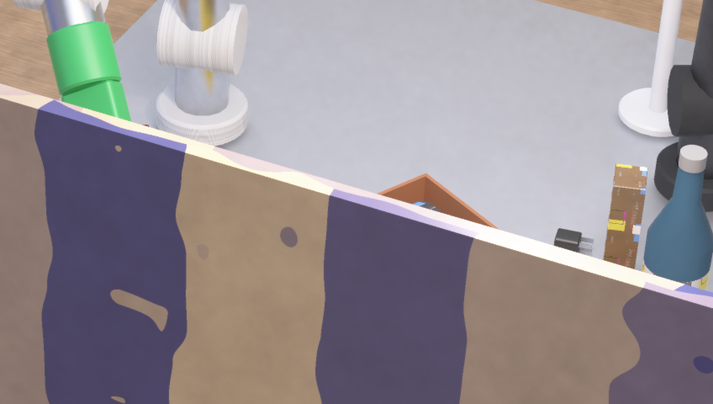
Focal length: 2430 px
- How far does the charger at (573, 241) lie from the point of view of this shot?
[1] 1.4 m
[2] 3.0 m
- 2
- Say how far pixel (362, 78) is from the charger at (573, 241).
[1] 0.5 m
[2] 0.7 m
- 1
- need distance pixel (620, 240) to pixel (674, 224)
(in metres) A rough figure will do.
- 0.1 m
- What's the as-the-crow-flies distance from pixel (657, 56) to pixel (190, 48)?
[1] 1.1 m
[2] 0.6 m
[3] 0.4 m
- 2
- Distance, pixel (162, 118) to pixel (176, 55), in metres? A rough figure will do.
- 0.1 m
